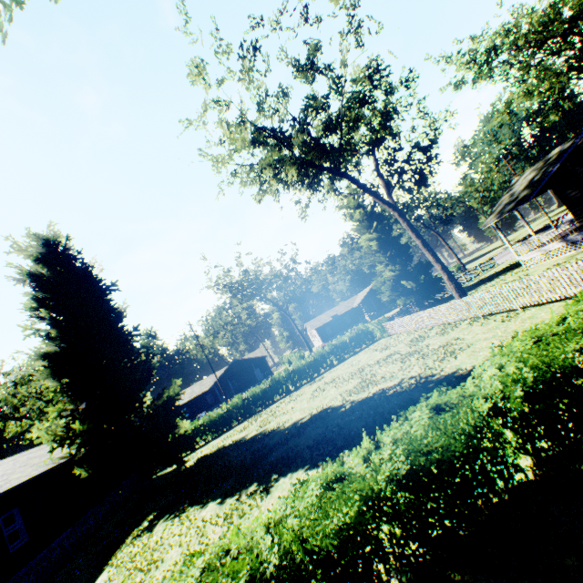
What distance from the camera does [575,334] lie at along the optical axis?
494 cm

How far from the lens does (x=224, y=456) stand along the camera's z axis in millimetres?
17578

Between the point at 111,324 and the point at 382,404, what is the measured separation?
1845 cm

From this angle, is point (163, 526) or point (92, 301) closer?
point (163, 526)

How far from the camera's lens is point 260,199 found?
92.3 feet

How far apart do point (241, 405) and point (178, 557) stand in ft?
63.1

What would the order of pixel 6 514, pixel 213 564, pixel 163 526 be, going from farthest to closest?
1. pixel 6 514
2. pixel 163 526
3. pixel 213 564

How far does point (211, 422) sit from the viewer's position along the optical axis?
2712cm

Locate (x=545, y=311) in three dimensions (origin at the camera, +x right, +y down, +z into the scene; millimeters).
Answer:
(10301, 795, 11836)

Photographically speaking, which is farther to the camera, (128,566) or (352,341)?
(352,341)

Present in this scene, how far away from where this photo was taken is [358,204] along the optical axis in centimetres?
3272

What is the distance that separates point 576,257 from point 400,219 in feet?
34.3

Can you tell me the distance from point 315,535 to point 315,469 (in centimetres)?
623

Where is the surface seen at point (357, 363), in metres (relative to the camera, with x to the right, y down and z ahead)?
(5.27, 5.78, 23.25)

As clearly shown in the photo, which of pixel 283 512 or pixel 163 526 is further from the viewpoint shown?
pixel 163 526

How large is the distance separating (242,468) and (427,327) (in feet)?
52.5

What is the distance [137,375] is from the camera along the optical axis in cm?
1941

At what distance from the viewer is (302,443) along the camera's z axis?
492 inches

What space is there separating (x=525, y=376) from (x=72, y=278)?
24.9 m

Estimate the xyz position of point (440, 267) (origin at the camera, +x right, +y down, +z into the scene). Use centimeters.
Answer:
(986, -160, 1930)

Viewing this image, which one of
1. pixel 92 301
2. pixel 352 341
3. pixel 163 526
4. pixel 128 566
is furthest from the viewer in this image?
pixel 352 341

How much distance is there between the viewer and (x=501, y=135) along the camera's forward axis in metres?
77.8

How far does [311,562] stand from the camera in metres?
3.70
